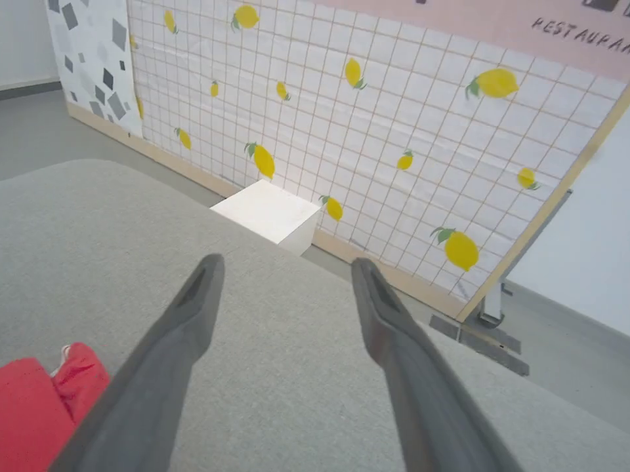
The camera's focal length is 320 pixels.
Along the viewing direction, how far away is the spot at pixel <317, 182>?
roughly 91.9 cm
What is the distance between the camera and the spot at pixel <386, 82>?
roughly 71.8 cm
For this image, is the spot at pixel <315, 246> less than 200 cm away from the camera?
yes
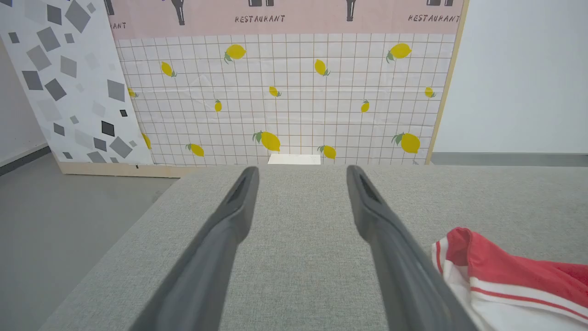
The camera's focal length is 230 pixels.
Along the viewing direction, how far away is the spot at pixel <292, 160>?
roughly 94.4 cm
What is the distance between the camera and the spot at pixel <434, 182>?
roughly 38.0 cm
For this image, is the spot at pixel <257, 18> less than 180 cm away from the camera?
yes
